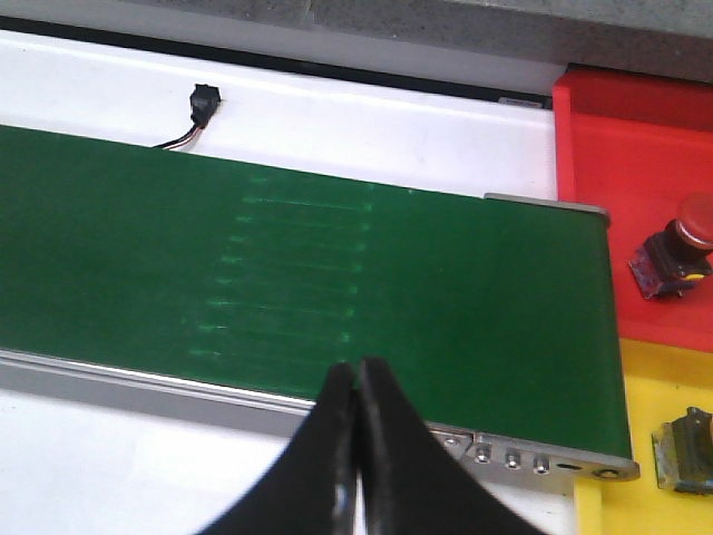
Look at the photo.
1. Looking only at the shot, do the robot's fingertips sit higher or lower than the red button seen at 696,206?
Lower
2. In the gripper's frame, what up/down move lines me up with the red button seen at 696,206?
2.1 centimetres down
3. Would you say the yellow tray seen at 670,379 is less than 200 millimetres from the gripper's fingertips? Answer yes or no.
No
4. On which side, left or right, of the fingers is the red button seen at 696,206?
Right
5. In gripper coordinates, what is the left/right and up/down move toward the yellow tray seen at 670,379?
19.8 centimetres right, 12.8 centimetres down
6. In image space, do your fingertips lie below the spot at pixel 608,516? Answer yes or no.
No
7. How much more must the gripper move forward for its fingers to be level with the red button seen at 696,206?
23.2 centimetres
